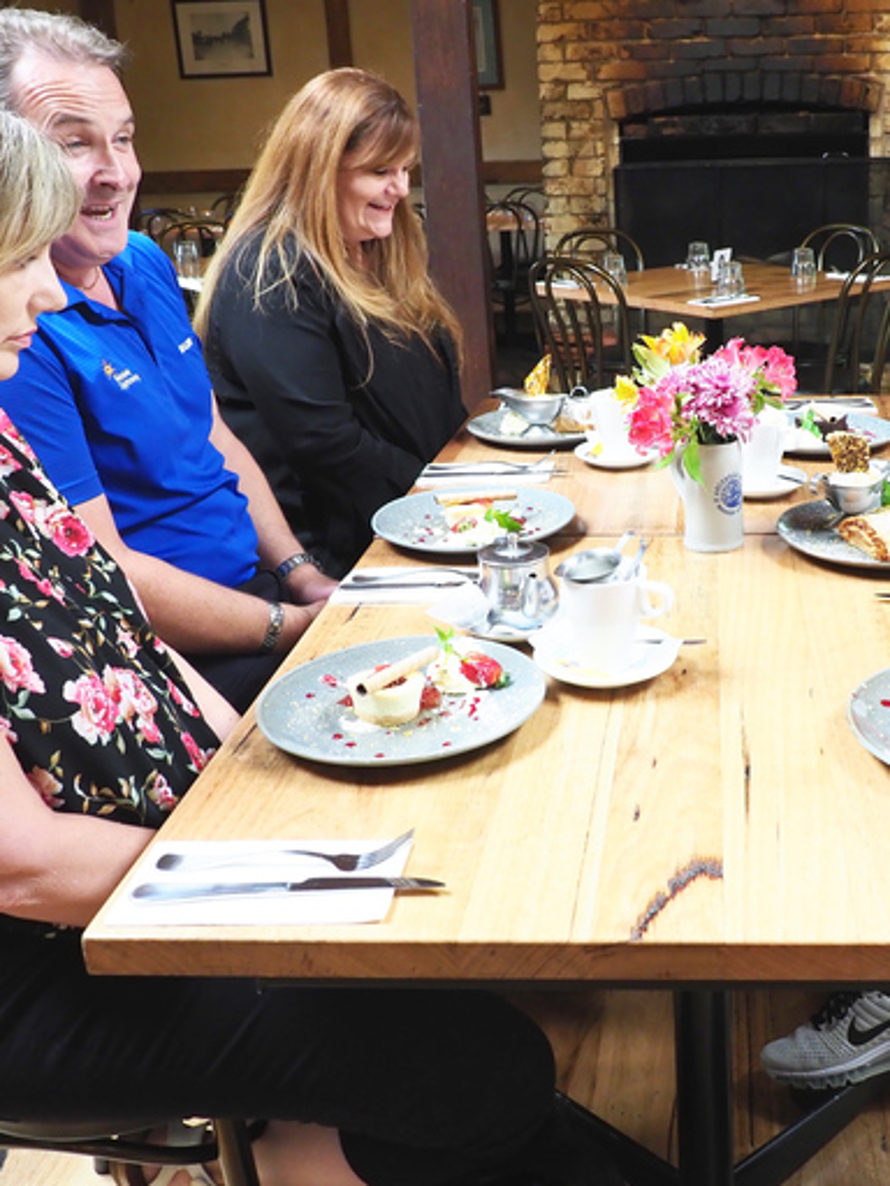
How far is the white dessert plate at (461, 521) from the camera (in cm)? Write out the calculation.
Edge pixels: (371, 521), (575, 517)
True size ≈ 29.2 cm
Size in the image = √((575 - 371)² + (521 - 517)²) = 204 px
Focal length ≈ 1370 px
Distance = focal length × true size / size in the image = 1370 × 29.2 / 204 = 196.1 cm
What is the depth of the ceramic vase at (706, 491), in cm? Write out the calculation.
Edge pixels: (706, 444), (706, 553)
True size ≈ 14.5 cm
Size in the image = 553 - 444 = 109 px
Distance = focal length × true size / size in the image = 1370 × 14.5 / 109 = 182.2 cm
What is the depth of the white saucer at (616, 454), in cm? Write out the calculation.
Edge pixels: (575, 447), (656, 462)
True size ≈ 14.0 cm
Size in the image = √((656 - 575)² + (462 - 447)²) = 82 px
Distance = focal length × true size / size in the image = 1370 × 14.0 / 82 = 233.9 cm
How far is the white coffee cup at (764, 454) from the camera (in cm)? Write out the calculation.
Edge pixels: (769, 406), (756, 491)
True size ≈ 13.0 cm
Size in the image = √((769 - 756)² + (491 - 406)²) = 86 px
Distance = focal length × true size / size in the image = 1370 × 13.0 / 86 = 207.1 cm
